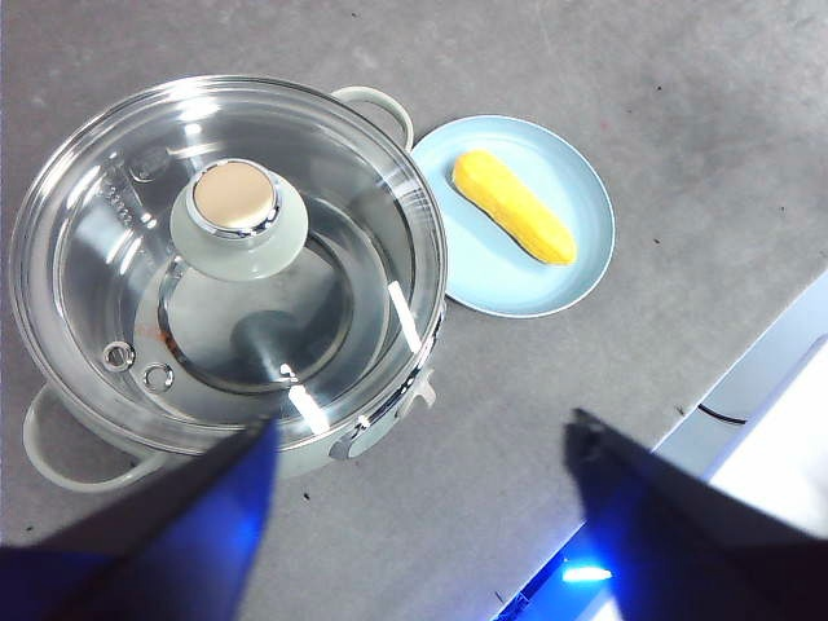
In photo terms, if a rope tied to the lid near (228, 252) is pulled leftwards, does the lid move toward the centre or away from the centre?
Away from the centre.

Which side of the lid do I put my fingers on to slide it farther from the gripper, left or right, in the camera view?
Right.

